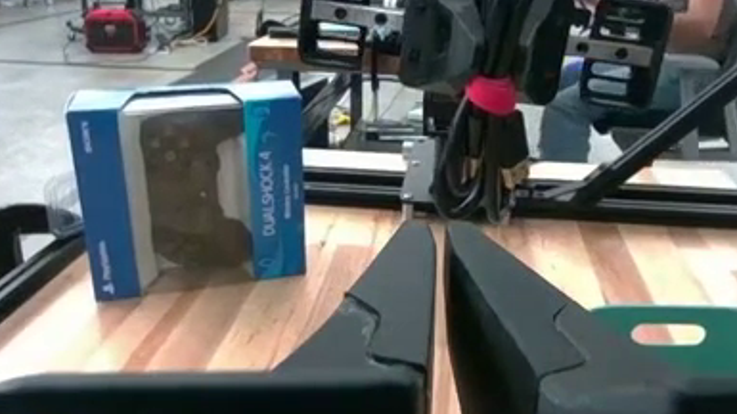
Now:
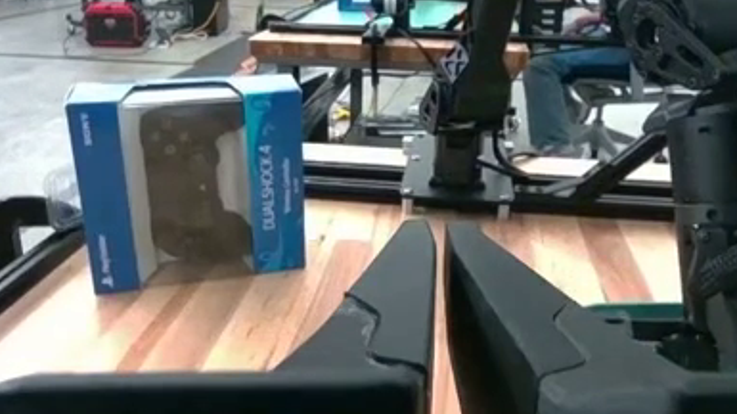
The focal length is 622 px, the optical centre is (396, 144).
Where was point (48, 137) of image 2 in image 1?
[49, 143]
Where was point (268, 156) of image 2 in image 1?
[268, 162]
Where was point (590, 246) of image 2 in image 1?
[590, 249]
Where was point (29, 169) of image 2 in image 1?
[30, 176]
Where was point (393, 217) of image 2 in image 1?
[393, 222]
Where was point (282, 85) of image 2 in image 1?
[281, 91]
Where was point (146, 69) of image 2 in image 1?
[146, 75]
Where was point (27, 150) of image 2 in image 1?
[28, 157]
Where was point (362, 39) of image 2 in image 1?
[361, 44]
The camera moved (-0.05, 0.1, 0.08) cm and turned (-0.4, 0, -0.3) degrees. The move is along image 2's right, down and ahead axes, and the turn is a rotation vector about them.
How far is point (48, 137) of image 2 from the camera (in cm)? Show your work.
Same point in image 1: (49, 143)
Lens distortion: small
Without the rotation = (49, 143) rotated by (0.4, 0, 0.3) degrees = (49, 137)
Shift in x = 49 - 48 = 1 px, too small to triangulate
Depth ≈ 294.2 cm
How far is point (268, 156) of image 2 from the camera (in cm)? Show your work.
Same point in image 1: (268, 162)
Lens distortion: small
Without the rotation = (268, 162) rotated by (0.4, 0, 0.3) degrees = (268, 157)
Shift in y = 157 - 156 = 1 px, too small to triangulate
Depth ≈ 51.9 cm
